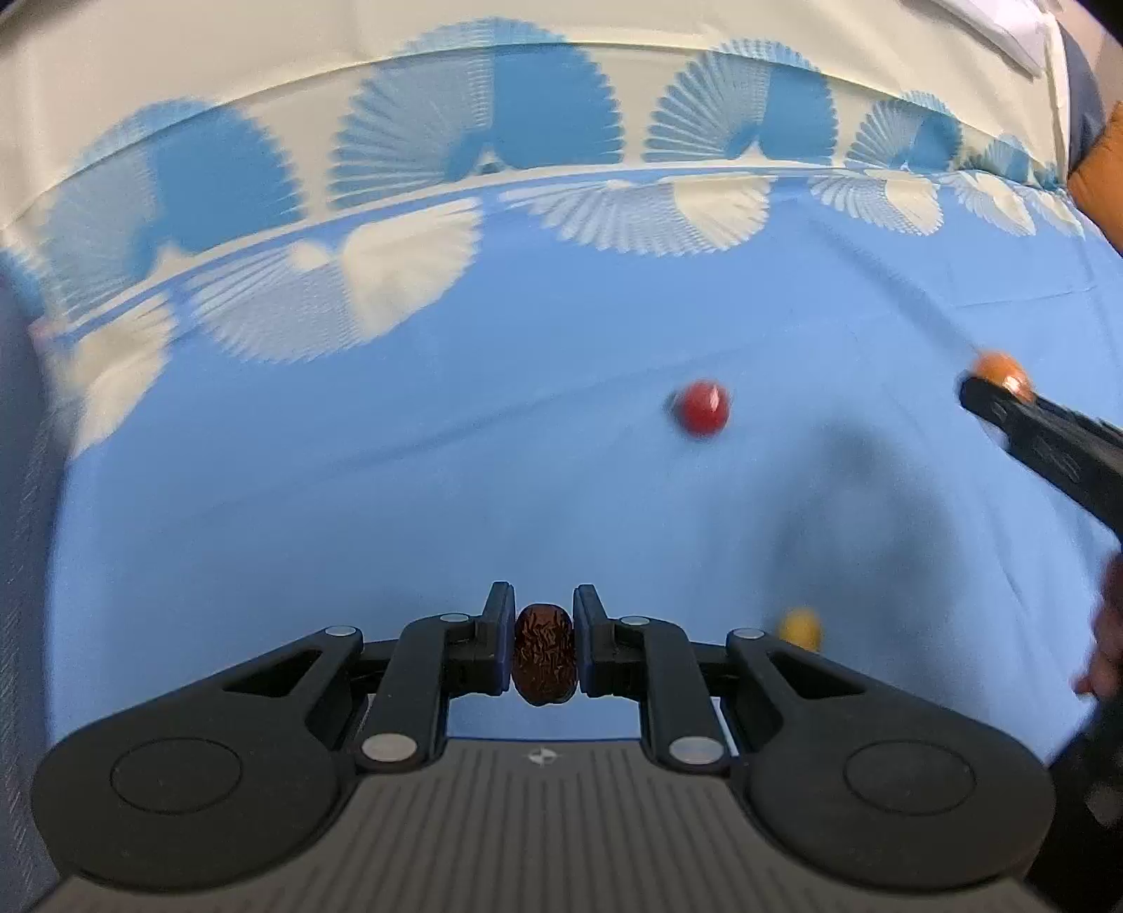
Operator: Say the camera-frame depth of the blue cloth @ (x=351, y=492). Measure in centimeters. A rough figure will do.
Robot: Estimated at 30cm.
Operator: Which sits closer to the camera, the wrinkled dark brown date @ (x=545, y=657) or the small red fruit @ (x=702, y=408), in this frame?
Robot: The wrinkled dark brown date is in front.
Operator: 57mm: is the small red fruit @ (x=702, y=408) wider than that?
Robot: No
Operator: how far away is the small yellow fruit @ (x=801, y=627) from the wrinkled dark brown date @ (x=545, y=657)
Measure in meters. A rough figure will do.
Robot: ~0.17m
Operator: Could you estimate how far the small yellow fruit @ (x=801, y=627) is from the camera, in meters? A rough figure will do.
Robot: About 0.23m.
